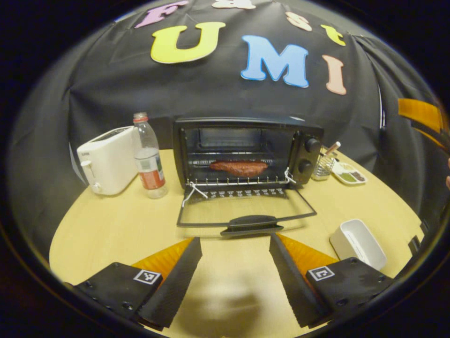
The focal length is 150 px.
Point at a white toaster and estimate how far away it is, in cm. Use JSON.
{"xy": [106, 154], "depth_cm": 28.7}
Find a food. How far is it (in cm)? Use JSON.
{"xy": [241, 168], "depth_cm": 34.9}
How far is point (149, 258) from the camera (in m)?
0.090
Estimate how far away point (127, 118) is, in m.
0.540
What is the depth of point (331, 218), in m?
0.295
